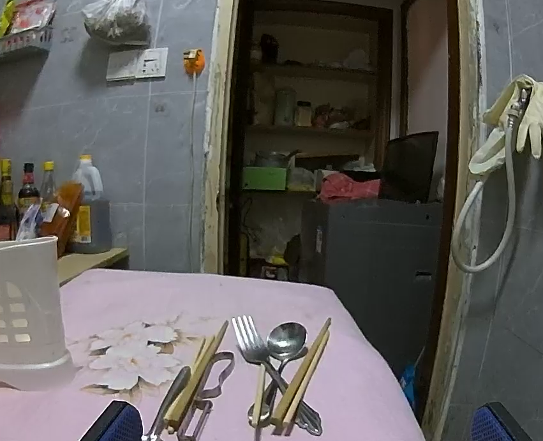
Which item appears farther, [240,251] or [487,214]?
[240,251]

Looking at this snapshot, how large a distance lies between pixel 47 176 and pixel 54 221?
19.1 cm

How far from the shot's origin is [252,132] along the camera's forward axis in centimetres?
228.7

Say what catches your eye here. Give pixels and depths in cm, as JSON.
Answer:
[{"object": "peeler", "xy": [205, 408], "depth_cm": 28.1}, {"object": "fork", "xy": [251, 350], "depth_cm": 38.4}]

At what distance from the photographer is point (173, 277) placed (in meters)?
0.667

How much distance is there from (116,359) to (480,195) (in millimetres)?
999

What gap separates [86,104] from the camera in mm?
988

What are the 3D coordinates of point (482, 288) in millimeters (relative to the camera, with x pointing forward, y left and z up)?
(1017, -616, -182)

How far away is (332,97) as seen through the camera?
230.6 centimetres

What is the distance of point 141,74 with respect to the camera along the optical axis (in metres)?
0.980

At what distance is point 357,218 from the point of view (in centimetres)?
138.4

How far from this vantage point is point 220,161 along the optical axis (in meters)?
1.030

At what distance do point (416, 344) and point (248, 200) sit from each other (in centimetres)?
127.0

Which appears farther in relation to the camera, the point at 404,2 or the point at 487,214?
the point at 404,2

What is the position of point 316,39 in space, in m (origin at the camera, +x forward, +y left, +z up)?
(2.270, -0.257, 1.143)

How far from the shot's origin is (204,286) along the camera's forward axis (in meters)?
0.632

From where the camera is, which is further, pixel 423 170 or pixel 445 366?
pixel 423 170

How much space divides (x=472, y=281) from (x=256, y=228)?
4.828ft
